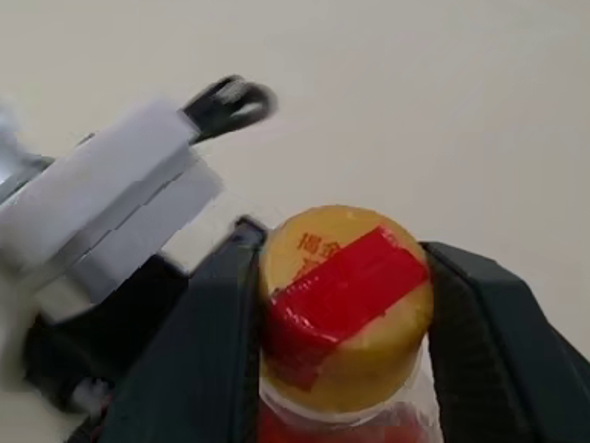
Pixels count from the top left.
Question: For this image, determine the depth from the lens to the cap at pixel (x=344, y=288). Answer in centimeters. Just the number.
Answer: 8.6

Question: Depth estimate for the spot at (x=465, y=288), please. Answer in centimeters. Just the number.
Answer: 7.8

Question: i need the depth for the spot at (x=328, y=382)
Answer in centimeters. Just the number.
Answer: 8.7

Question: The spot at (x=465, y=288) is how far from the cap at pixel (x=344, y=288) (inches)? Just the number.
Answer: 0.7

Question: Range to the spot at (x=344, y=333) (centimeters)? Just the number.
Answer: 8.2

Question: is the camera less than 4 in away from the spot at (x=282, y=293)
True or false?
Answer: true

